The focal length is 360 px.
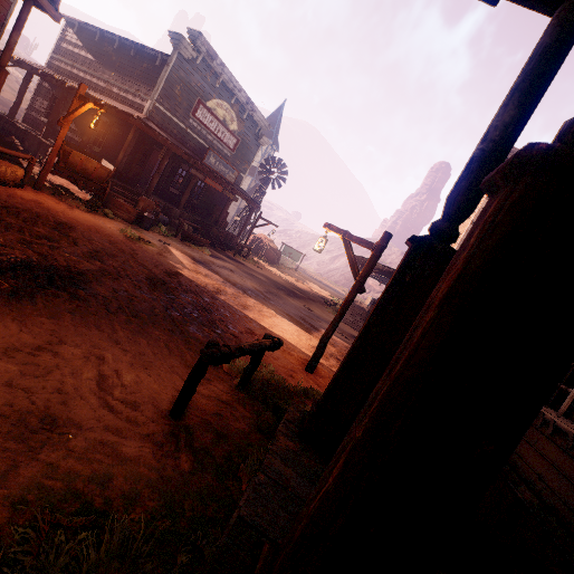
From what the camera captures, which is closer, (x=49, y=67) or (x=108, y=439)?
(x=108, y=439)

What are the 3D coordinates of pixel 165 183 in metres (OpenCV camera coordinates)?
(-6.85, -5.83, 20.03)

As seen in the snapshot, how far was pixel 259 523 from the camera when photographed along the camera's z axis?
63.8 inches

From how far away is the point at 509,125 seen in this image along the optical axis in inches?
93.6

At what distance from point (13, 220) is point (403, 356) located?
8397mm

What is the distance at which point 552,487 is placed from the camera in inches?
158

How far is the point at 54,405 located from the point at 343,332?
13787 millimetres

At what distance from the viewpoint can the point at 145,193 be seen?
668 inches

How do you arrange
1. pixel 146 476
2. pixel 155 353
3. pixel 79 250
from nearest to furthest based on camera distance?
pixel 146 476, pixel 155 353, pixel 79 250

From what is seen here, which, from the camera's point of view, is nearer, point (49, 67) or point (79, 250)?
point (79, 250)

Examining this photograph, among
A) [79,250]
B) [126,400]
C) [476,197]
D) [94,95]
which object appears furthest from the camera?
[94,95]

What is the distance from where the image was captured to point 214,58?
59.6 ft

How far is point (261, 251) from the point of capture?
108ft

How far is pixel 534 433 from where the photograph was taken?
474 cm

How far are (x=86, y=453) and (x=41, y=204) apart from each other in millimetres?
8813

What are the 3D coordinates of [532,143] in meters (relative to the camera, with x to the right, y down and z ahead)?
(0.57, -0.33, 0.84)

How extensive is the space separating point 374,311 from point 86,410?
2.66 meters

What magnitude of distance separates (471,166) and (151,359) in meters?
4.16

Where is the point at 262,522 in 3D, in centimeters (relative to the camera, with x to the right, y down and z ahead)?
(-11, 107, 164)

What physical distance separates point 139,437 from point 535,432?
4.87 metres

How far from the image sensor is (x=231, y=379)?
5.37 meters

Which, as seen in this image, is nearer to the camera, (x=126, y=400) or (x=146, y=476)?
(x=146, y=476)

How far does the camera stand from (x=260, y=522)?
163 cm
